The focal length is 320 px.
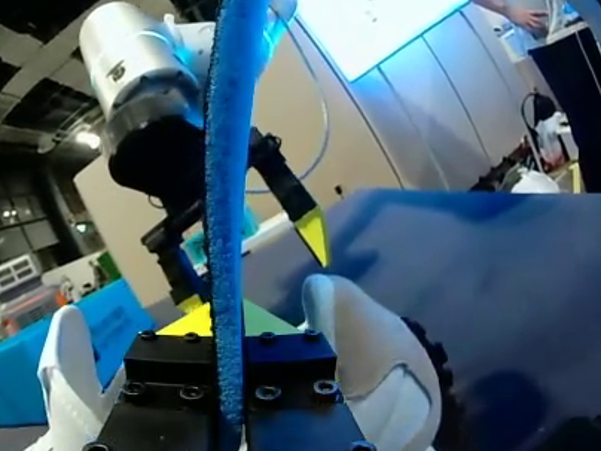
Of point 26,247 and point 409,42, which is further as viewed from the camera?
point 26,247

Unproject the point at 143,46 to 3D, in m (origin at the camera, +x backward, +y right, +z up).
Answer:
(-0.233, -0.142, 0.167)

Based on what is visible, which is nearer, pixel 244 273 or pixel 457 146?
pixel 244 273

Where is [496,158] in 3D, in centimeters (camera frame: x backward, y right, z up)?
(-216.7, 162.6, 45.8)

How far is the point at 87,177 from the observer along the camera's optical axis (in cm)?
228.3

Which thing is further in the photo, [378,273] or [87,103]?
[87,103]

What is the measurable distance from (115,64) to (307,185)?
1912 millimetres

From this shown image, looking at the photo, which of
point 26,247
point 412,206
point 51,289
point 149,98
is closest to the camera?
point 149,98

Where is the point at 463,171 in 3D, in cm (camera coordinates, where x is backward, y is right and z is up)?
(-216.8, 127.1, 35.4)

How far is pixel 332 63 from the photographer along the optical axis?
74.86 inches

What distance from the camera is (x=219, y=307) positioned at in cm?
6.6

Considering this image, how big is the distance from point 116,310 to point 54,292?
279.9 centimetres

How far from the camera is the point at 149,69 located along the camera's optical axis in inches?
8.70

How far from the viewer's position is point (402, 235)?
1.463ft

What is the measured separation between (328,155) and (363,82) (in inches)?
21.87

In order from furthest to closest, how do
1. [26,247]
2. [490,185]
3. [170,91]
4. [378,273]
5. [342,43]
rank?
[26,247]
[490,185]
[342,43]
[378,273]
[170,91]

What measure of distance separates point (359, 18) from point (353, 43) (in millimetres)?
164

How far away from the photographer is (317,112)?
2029 mm

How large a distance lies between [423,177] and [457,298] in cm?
202.1

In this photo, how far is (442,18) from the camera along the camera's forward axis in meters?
1.350

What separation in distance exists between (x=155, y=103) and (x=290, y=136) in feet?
6.543

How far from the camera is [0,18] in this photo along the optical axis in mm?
2265

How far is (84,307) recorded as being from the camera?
448mm
